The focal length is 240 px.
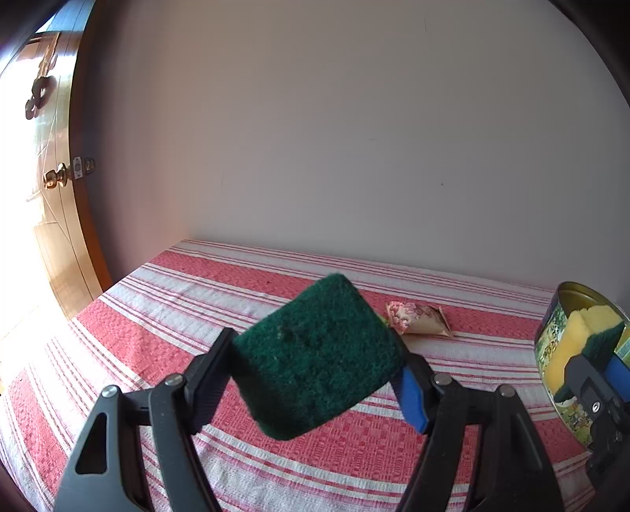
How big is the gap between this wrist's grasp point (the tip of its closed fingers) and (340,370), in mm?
47

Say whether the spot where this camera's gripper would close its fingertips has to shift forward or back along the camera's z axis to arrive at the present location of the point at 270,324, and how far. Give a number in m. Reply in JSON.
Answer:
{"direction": "back", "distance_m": 0.033}

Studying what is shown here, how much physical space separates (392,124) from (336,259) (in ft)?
0.747

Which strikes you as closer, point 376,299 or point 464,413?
point 464,413

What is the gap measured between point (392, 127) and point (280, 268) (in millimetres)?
266

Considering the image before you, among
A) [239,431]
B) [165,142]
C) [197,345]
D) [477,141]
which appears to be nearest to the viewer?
[239,431]

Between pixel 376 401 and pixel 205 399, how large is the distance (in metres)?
0.142

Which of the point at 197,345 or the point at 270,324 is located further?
the point at 197,345

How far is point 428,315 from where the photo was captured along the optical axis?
228mm

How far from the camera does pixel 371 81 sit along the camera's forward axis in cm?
26.1

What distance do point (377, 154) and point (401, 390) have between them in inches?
12.60

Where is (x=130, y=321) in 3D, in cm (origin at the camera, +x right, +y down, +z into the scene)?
(-21.7, 6.4, 23.0)

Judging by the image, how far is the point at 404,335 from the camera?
0.230m

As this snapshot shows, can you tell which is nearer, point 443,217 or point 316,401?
point 316,401

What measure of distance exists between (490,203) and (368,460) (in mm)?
373

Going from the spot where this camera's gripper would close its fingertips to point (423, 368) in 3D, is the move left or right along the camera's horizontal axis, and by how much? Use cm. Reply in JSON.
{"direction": "right", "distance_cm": 4.4}

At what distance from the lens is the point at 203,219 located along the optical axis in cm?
44.4

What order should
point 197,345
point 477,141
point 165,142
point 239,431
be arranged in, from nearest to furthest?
point 239,431, point 197,345, point 477,141, point 165,142

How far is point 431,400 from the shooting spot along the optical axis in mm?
65

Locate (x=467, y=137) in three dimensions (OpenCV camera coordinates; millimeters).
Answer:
(232, -192, 255)

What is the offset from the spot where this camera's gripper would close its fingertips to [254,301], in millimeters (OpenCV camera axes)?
(-64, 4, 151)

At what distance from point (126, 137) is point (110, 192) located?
179 mm

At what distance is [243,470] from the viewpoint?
11.2cm

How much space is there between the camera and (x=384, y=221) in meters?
0.354

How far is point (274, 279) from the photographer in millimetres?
328

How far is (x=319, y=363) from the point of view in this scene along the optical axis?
87 mm

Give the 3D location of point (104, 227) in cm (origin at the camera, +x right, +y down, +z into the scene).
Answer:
(-66.1, -13.5, 56.5)
